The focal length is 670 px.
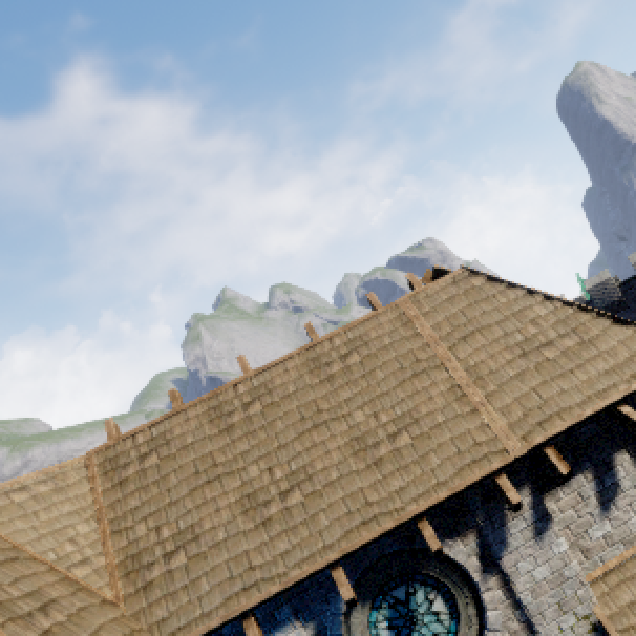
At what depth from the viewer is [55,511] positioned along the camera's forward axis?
34.8ft

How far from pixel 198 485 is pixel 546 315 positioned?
6.26 metres

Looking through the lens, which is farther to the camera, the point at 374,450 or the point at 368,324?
the point at 368,324

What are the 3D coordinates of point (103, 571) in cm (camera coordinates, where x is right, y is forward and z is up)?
(-299, 1001, -366)

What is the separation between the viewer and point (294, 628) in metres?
9.29

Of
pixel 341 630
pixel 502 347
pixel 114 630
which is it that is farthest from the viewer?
pixel 502 347

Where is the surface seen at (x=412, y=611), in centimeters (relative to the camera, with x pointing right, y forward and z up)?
(141, 961, -430)

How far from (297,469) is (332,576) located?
1.77 meters

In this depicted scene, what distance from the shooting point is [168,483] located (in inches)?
424

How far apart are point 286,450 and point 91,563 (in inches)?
124

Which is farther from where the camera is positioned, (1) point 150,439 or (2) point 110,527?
(1) point 150,439

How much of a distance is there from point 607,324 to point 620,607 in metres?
4.30

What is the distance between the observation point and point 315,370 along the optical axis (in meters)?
11.5

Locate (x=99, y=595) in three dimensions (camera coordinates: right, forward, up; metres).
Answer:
(-2.93, 9.61, -3.83)

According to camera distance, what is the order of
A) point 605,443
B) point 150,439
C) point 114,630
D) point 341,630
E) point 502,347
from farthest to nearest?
point 150,439
point 502,347
point 605,443
point 341,630
point 114,630

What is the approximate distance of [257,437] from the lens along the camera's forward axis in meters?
10.9

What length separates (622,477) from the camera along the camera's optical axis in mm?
9799

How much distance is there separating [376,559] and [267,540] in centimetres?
158

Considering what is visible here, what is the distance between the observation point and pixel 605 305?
1266 inches

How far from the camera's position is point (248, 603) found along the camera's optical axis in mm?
9053

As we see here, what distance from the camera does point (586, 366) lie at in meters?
10.1

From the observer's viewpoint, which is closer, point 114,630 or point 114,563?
point 114,630

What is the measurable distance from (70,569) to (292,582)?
320cm
